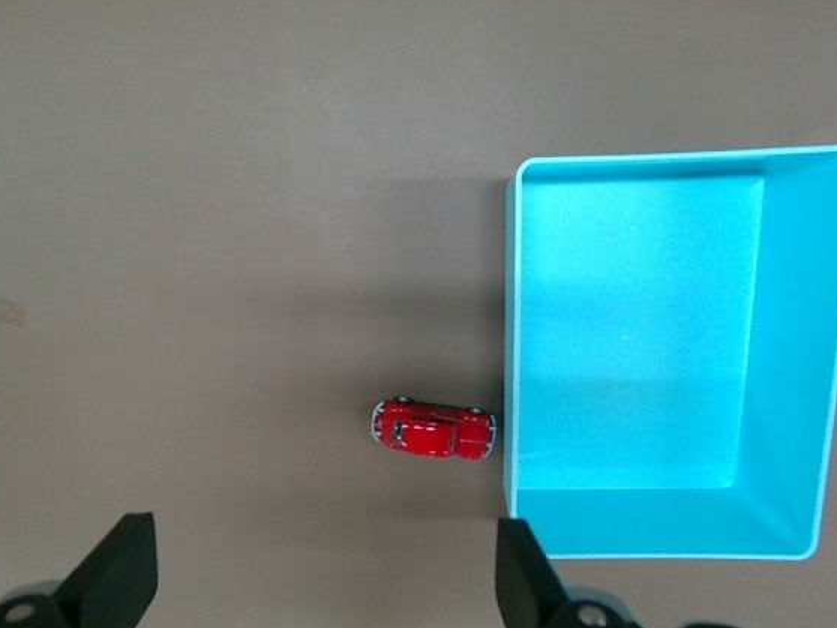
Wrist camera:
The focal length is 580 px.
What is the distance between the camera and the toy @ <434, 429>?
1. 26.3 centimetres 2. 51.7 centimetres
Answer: 2. 51.7 centimetres
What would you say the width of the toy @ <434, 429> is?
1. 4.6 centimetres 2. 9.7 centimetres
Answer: 1. 4.6 centimetres
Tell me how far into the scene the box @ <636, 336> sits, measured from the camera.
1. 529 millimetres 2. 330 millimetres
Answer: 1. 529 millimetres
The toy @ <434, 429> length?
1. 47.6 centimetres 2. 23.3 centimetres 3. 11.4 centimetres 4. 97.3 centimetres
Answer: 3. 11.4 centimetres
